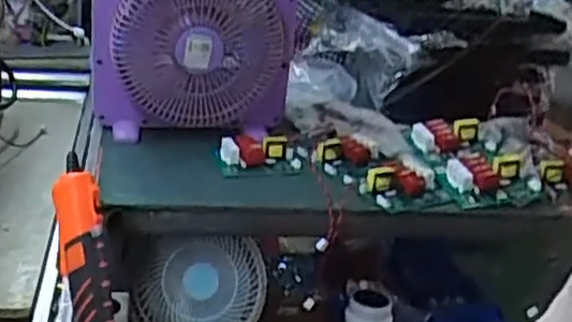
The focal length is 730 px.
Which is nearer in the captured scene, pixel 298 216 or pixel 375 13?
pixel 298 216

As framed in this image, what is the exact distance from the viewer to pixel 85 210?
28.23 inches

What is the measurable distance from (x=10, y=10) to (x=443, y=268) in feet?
3.394

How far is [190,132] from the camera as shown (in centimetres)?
110.8

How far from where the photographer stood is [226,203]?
3.090ft

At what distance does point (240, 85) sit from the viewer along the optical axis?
1091 mm

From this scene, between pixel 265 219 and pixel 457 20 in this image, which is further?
pixel 457 20

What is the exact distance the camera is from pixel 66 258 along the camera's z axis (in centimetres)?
70.0

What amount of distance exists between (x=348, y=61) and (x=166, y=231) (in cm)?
55.9

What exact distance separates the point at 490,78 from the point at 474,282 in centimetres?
45.2

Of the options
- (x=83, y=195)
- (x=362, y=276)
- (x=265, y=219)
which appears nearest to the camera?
(x=83, y=195)

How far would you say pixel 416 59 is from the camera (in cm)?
124.4

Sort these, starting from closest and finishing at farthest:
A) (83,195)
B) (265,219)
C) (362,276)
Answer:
(83,195), (265,219), (362,276)

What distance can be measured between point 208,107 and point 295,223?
0.740 feet

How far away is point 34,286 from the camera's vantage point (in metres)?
0.765

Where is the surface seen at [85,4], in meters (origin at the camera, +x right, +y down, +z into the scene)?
(-0.424, -0.331, 1.500)

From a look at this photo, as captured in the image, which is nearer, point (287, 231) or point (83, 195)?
point (83, 195)

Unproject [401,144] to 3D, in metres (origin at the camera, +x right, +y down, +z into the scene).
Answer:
(0.171, -0.026, 1.130)

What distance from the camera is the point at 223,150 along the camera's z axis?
1055 mm

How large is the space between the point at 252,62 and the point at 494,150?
1.261 ft

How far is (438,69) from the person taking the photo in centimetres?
124.5

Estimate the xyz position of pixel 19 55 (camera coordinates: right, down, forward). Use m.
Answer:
(-0.578, -0.230, 1.528)

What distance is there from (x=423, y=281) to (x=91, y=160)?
0.731 metres
